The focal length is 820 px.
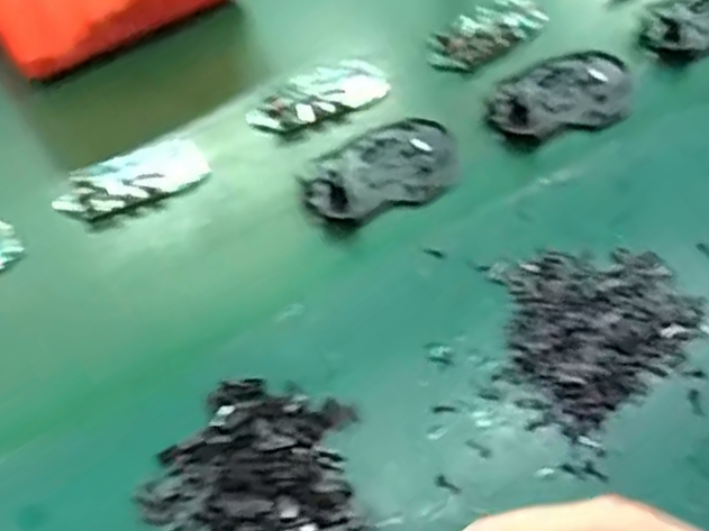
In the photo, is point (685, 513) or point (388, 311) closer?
point (685, 513)

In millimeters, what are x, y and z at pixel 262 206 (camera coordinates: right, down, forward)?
(-61, -38, 555)

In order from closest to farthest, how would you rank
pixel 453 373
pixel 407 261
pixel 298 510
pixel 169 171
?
pixel 298 510
pixel 453 373
pixel 407 261
pixel 169 171

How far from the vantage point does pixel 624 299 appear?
1.600 ft

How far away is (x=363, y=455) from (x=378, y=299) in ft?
0.348

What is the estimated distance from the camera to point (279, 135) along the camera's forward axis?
60.8cm

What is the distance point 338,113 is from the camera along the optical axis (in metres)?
0.616

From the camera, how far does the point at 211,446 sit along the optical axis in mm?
432

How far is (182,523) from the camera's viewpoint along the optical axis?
1.366 ft

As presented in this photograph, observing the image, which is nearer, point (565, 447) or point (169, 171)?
point (565, 447)

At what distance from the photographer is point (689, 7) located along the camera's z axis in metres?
0.668

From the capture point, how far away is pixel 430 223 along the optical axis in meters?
0.540

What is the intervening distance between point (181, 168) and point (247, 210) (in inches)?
2.61

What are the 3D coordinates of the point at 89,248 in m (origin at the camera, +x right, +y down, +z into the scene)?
(-0.176, -0.009, 0.551)

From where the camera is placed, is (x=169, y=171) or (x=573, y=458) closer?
(x=573, y=458)

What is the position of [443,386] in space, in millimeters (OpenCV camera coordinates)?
(51, 71, 464)

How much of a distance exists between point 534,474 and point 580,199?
0.197 m

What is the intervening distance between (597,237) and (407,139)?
0.154m

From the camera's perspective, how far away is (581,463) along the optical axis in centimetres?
43.1

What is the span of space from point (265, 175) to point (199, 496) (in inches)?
9.28

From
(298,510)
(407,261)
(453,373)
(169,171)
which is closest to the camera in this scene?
(298,510)

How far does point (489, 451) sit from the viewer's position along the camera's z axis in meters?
0.439

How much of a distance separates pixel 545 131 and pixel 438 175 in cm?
8.4
